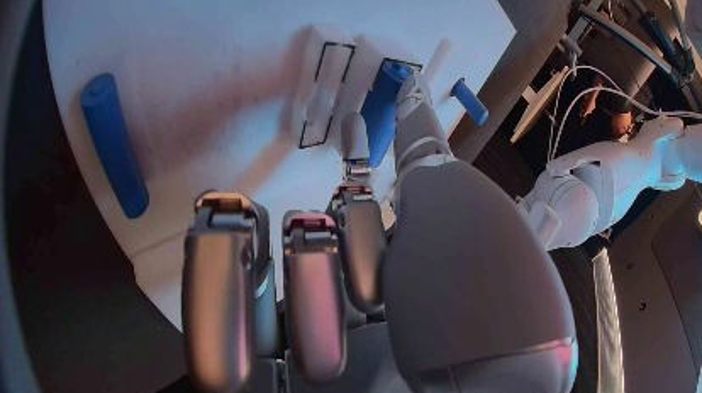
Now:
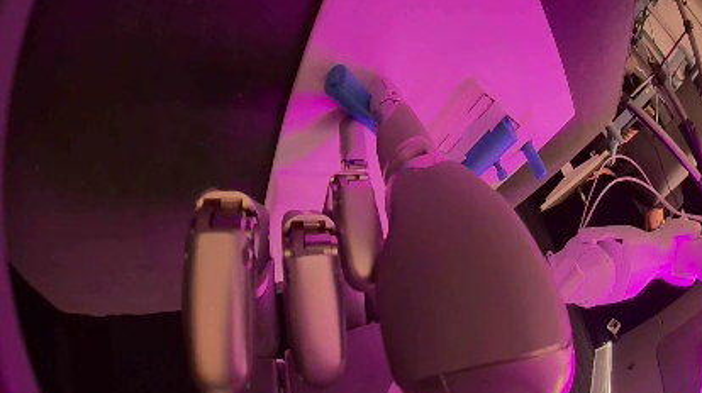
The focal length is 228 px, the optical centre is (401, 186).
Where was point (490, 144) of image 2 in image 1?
[380, 110]
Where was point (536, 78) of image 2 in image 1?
out of view
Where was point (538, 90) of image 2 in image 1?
[447, 12]
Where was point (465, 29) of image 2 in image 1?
out of view
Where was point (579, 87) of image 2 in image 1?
out of view
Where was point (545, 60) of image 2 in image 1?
out of view
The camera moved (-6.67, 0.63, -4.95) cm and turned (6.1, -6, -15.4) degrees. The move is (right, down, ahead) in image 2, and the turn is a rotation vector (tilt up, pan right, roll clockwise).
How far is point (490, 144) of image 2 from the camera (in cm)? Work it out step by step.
Same point in image 1: (380, 110)
Lens distortion: too large to triangulate
Depth ≈ 18.4 cm
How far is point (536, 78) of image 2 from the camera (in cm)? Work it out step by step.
Same point in image 1: out of view, so can't triangulate
Depth ≈ 18.4 cm
